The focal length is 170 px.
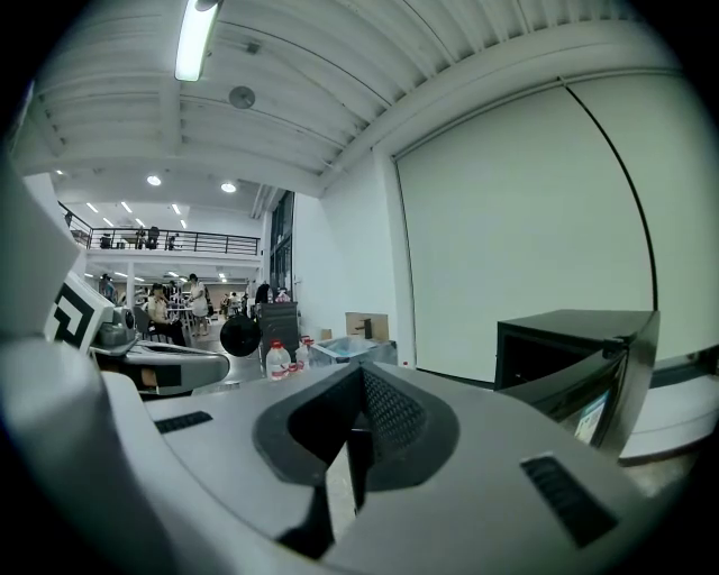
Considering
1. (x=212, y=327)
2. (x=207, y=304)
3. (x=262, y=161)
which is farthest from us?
(x=212, y=327)

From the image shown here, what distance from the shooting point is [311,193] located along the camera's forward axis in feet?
7.556

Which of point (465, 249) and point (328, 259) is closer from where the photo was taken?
point (465, 249)

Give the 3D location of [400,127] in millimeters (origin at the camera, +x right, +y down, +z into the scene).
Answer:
(360, -1437, 1257)

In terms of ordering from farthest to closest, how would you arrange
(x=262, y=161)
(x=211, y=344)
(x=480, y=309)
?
1. (x=211, y=344)
2. (x=262, y=161)
3. (x=480, y=309)

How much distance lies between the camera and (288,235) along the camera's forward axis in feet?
13.623

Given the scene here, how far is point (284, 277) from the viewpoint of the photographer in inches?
172.38

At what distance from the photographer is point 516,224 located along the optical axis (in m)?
0.834

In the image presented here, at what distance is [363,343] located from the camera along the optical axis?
137.8cm

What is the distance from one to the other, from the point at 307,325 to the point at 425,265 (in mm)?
2116

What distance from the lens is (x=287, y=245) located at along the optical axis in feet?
14.038

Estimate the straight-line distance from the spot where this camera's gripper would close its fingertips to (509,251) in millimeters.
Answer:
1245

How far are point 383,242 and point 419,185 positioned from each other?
62.5cm

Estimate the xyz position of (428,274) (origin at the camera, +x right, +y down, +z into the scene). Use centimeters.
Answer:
(54.4, -4.7, 133.9)

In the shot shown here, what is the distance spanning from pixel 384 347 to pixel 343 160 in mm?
2066

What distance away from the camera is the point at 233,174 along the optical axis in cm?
168.9

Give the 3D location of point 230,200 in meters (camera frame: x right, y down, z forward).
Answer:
(-4.636, -2.826, 4.805)

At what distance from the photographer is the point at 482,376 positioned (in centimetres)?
96.3

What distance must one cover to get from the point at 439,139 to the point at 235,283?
22.473ft

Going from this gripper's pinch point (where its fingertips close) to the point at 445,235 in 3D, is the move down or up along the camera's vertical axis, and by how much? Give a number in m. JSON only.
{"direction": "up", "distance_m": 0.404}

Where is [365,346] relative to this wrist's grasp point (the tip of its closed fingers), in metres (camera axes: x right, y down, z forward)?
(0.036, 0.489, 1.232)

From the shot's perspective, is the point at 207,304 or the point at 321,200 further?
the point at 207,304

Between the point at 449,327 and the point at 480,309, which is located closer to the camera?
the point at 480,309

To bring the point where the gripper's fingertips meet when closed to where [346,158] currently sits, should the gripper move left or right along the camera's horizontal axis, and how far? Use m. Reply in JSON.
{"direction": "left", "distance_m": 0.176}

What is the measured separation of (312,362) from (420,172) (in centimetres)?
188.6

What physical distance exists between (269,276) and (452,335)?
577.8cm

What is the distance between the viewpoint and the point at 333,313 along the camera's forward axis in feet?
6.694
